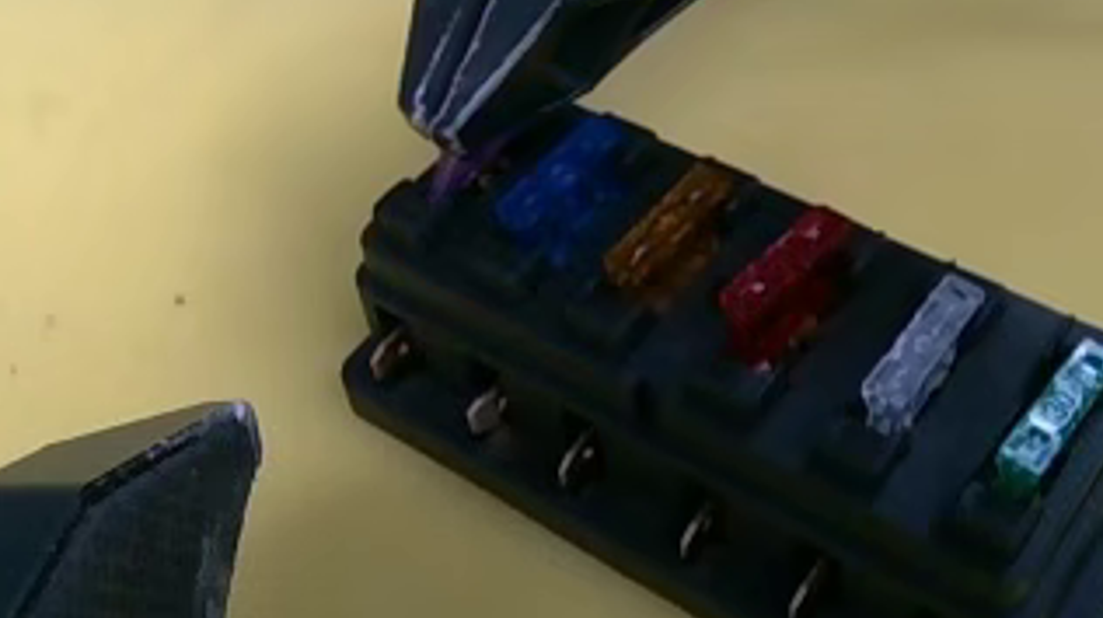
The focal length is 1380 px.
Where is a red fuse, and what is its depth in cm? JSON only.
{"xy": [783, 291], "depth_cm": 15.3}
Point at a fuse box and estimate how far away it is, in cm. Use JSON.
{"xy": [853, 448], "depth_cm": 14.4}
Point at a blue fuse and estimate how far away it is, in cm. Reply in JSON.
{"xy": [549, 211], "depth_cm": 16.4}
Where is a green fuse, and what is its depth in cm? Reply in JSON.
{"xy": [1094, 368], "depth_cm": 14.6}
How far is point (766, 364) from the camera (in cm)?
15.2
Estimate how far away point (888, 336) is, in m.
0.154
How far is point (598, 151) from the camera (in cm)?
16.8
